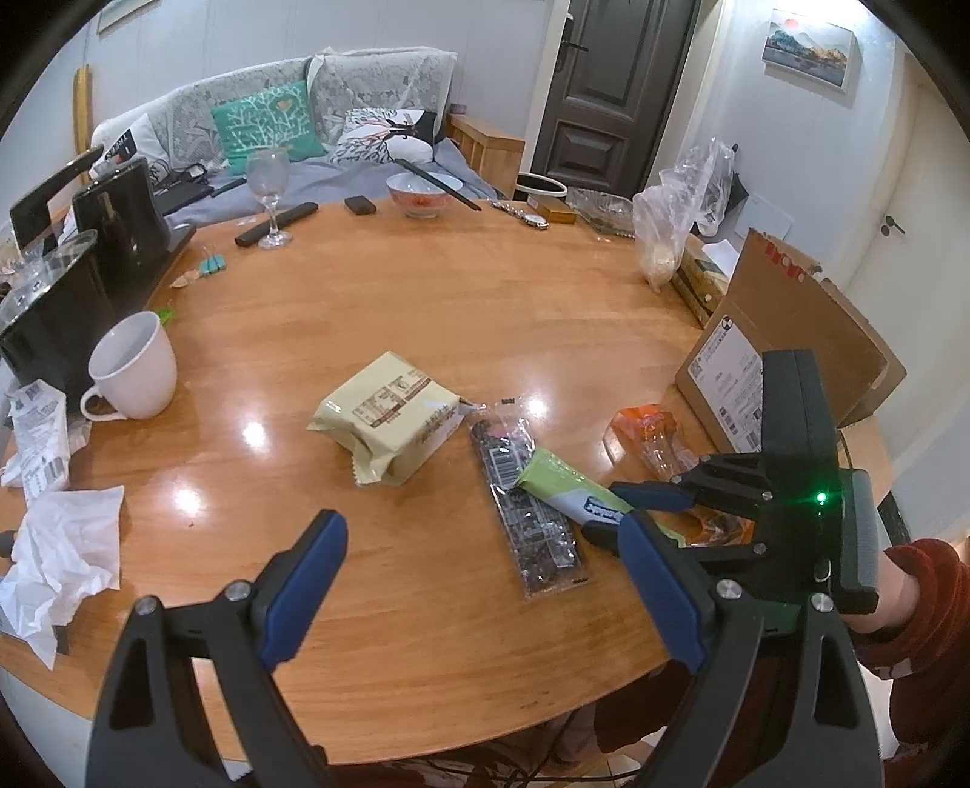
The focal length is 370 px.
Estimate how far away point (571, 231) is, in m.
0.573
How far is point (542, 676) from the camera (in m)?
0.168
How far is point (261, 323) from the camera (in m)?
0.314
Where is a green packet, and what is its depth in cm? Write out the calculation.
Position in the image: (547, 477)
Opposite edges: (562, 513), (585, 477)
Span in pixels = sqrt((585 - 562)^2 + (513 - 477)^2) = 43 px
True span ≈ 2.7 cm
Depth = focal length * true span / span in pixels = 370 * 2.7 / 43 = 23.2 cm
